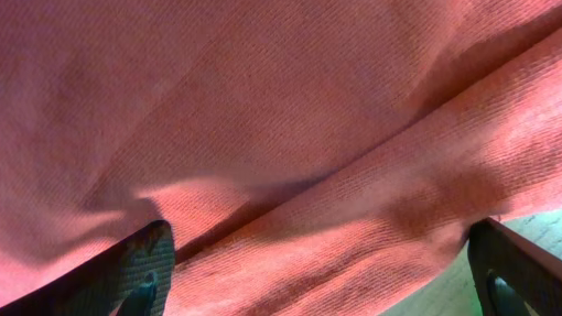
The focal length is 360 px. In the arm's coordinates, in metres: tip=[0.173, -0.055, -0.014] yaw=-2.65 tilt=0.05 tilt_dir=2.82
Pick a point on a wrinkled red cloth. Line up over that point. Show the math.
Wrinkled red cloth: pixel (319, 88)
Where the gripper would land: (316, 247)
Error right in the image ≈ 0.001 m
Error up in the image ≈ 0.045 m
Image right, in the arm's axes = (cos(yaw), sin(yaw)) = (cos(-2.65), sin(-2.65)) = (-0.882, -0.472)
Image up, in the arm's axes = (-sin(yaw), cos(yaw)) = (0.472, -0.882)
Move = error right × image right + error up × image up = 0.001 × (-0.882, -0.472) + 0.045 × (0.472, -0.882) = (0.020, -0.040) m
Target = tip + move = (0.173, -0.055) + (0.020, -0.040) = (0.193, -0.095) m
Length of the move = √(0.020² + (-0.040)²) = 0.045 m
Lined up before the move (within 0.02 m)? 0.045 ≥ 0.02, so no
